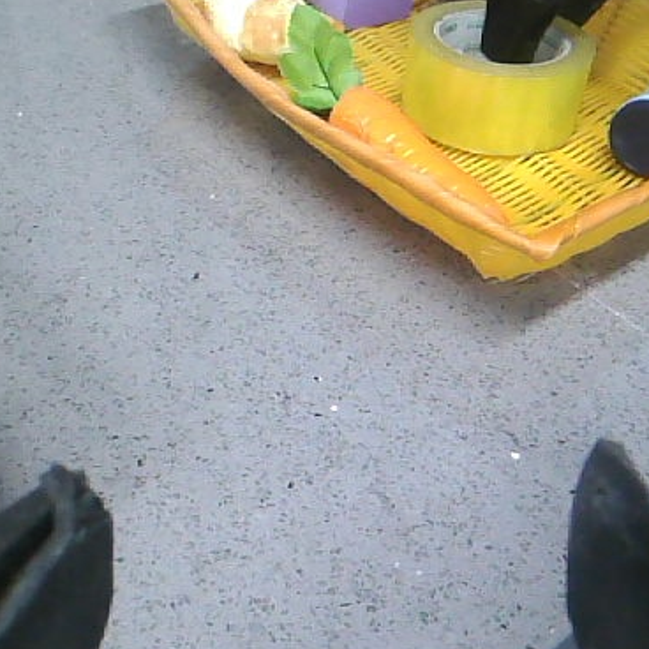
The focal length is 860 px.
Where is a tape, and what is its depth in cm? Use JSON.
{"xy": [477, 104], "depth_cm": 49.2}
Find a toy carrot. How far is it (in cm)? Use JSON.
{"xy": [320, 69], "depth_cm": 50.5}
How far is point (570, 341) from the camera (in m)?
0.42
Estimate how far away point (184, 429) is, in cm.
36.6
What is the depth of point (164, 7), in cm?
65.0
